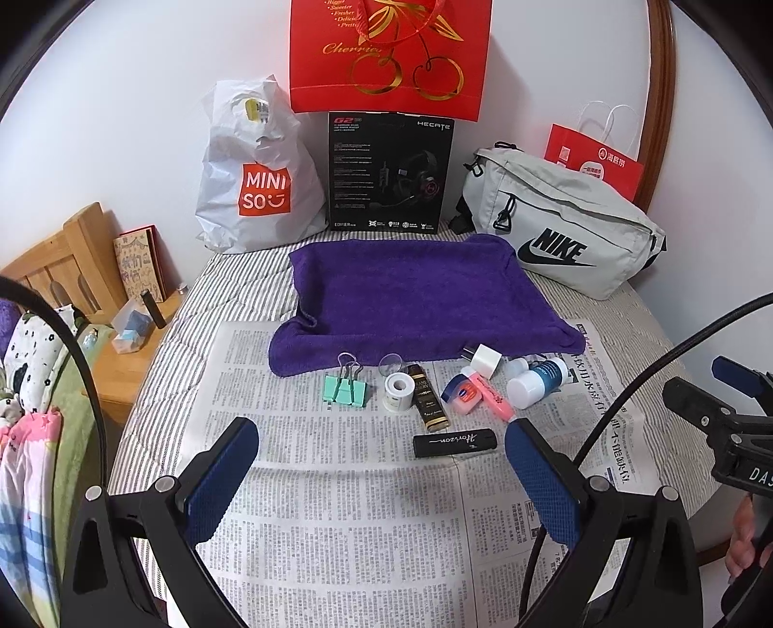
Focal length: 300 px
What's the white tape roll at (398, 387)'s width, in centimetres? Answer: 2.7
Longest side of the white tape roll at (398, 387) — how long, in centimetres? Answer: 3.9
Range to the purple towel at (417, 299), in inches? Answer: 15.9
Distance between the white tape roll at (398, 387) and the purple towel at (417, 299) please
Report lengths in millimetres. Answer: 156
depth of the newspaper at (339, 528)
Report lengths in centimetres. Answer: 20.3
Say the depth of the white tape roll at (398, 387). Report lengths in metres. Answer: 0.288
